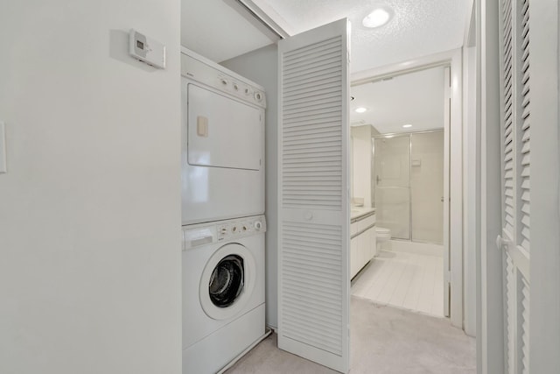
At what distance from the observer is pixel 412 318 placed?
209 cm

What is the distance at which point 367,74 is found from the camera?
7.57ft

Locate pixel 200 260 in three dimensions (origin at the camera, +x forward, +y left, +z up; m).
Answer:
(1.40, 0.45, -0.42)

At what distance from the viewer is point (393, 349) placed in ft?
5.55

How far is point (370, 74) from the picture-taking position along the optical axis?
2297mm

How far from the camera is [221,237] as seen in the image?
149 cm

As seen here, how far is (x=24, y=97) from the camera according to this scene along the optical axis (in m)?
0.64

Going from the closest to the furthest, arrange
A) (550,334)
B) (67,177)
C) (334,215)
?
(550,334) < (67,177) < (334,215)

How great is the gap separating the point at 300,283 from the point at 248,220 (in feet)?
1.82

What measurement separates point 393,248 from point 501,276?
367 centimetres

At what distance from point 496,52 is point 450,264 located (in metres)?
1.74

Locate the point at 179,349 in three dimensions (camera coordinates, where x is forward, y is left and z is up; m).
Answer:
(1.02, 0.42, -0.68)

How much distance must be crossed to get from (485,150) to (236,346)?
69.1 inches

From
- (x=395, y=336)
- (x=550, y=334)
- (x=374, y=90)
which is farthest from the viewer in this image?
(x=374, y=90)

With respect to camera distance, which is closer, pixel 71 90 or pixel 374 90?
pixel 71 90

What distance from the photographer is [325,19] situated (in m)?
1.69

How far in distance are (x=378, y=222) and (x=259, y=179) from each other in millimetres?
3622

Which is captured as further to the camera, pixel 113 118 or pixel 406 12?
pixel 406 12

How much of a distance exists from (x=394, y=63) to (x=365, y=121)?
6.03 feet

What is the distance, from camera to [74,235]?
736 mm

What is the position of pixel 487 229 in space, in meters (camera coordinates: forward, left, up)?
(1.01, -0.86, -0.18)

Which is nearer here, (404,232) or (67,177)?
(67,177)

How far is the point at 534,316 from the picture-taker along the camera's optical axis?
1.50 ft
